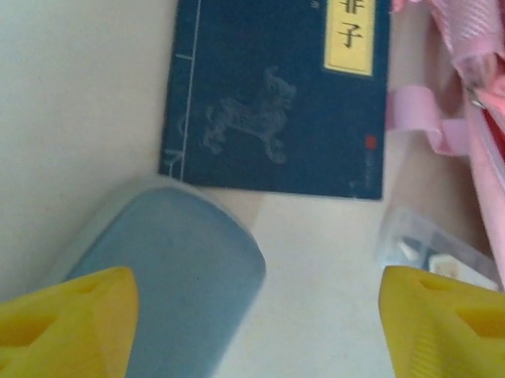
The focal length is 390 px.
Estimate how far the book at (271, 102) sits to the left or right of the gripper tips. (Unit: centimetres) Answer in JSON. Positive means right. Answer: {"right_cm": 0.8}
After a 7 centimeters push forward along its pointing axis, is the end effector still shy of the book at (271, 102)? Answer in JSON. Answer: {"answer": true}
